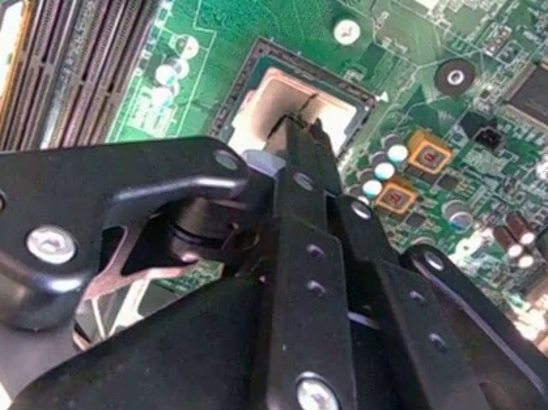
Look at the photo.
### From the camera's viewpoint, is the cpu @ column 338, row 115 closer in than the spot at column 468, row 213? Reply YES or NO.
YES

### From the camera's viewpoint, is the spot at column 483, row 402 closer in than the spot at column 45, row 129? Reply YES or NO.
YES

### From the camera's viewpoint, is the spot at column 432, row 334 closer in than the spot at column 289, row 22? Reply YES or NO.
YES

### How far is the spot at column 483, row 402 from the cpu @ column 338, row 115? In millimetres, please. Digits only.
99

